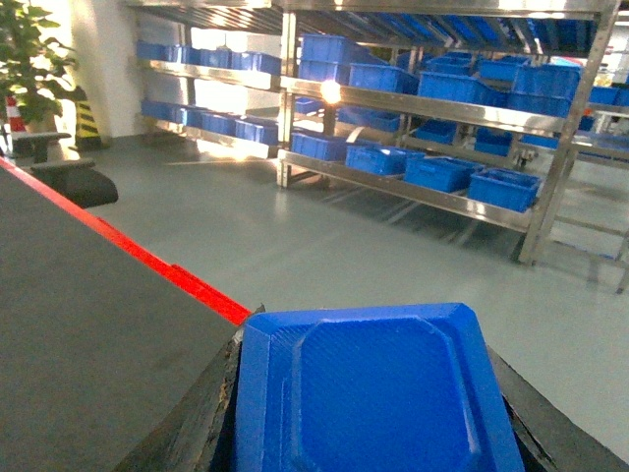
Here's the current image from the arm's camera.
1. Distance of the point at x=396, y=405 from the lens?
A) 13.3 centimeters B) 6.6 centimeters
B
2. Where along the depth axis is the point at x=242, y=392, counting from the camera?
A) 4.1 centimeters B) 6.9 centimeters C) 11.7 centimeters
B
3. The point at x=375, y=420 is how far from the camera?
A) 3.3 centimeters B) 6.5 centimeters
B
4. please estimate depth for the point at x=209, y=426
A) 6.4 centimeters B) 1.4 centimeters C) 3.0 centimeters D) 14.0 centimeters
A
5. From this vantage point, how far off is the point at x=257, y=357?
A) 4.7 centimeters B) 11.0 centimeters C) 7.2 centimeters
C
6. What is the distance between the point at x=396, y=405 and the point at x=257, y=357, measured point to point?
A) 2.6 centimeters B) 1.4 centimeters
A
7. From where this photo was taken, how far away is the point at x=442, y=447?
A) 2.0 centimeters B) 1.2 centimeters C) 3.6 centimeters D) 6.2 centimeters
D
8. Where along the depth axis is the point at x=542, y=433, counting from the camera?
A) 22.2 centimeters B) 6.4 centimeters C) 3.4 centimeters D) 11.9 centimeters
B
